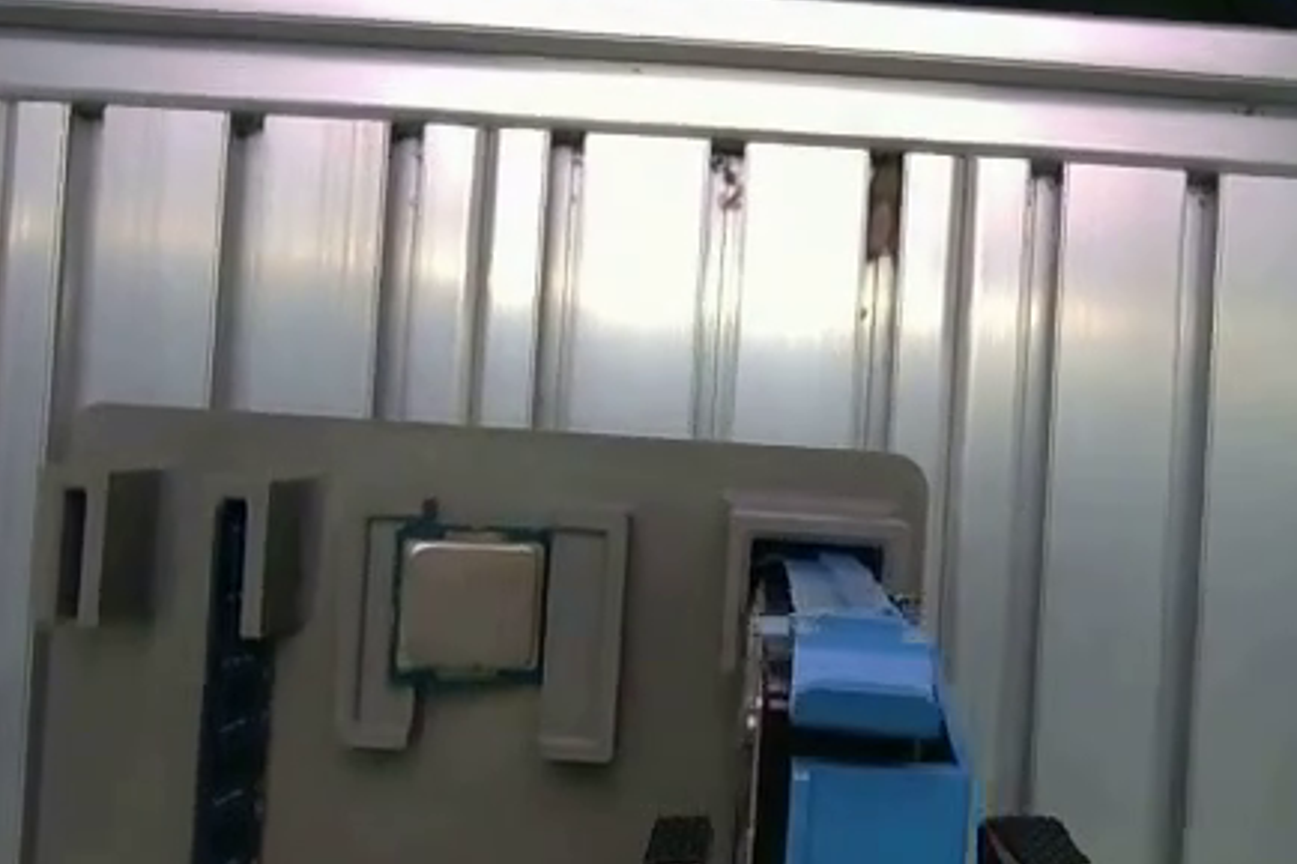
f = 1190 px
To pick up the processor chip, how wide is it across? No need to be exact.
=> 0.03 metres
